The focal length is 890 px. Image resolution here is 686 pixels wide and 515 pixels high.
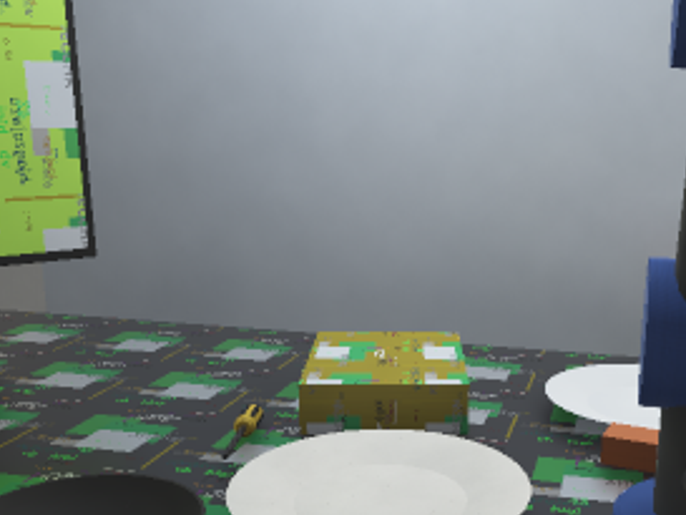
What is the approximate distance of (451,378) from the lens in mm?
902

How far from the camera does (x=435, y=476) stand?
78.2 cm

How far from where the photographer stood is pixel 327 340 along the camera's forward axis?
3.454 feet

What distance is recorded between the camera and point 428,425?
892mm

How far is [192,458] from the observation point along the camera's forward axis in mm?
851

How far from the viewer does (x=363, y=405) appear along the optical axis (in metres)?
0.893

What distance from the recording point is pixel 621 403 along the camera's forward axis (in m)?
0.959

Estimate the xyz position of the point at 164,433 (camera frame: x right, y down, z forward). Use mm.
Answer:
(-178, 179, 918)

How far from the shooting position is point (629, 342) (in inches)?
52.76

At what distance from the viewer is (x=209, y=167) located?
4.985 feet

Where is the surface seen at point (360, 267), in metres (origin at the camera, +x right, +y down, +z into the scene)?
(0.030, 0.017, 1.464)
